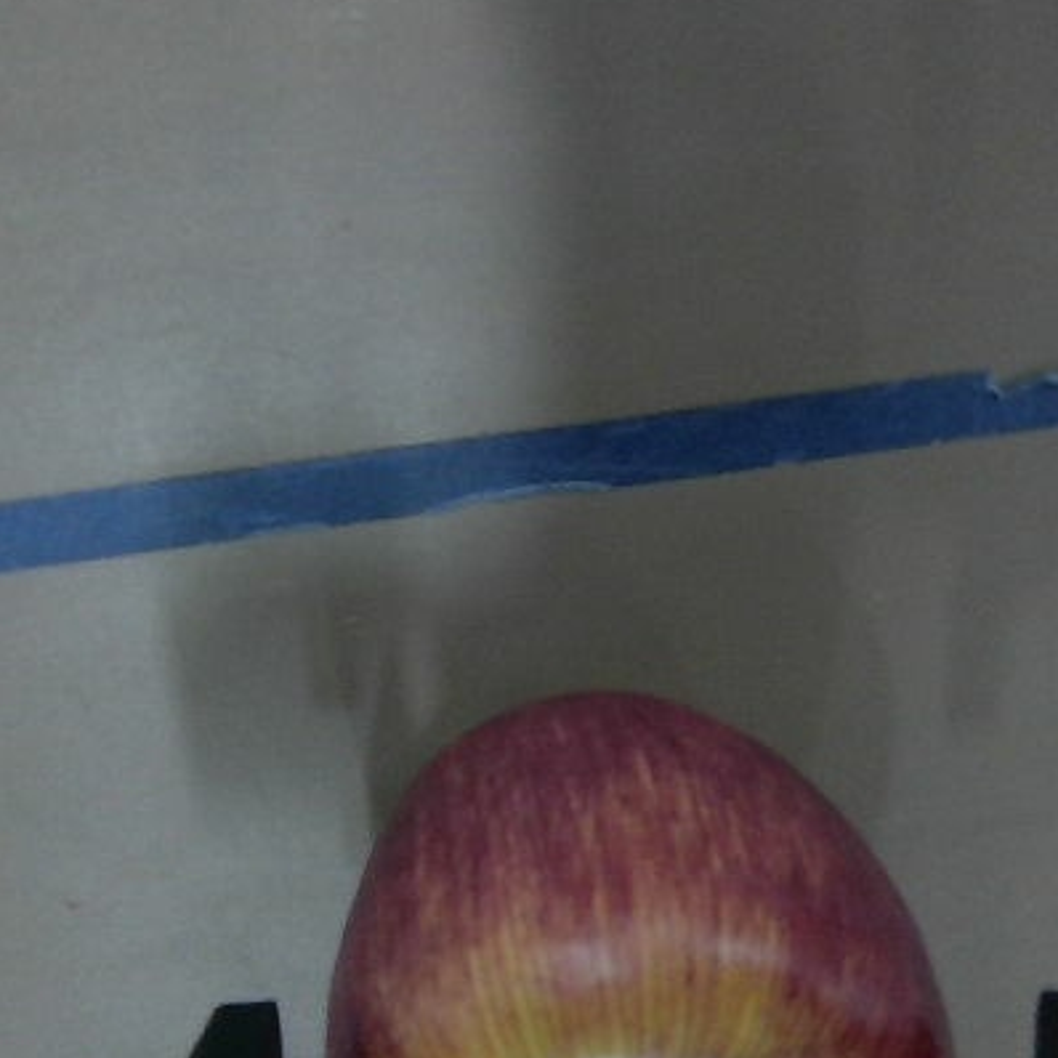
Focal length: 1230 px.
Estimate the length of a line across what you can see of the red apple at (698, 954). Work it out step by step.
Actual size ≈ 6.9 cm
Endpoints: (341, 954), (923, 954)
Size in the image = 923 − 341 = 582 px
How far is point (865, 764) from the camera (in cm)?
19.3
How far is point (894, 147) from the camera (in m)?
0.168
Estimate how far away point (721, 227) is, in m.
0.168
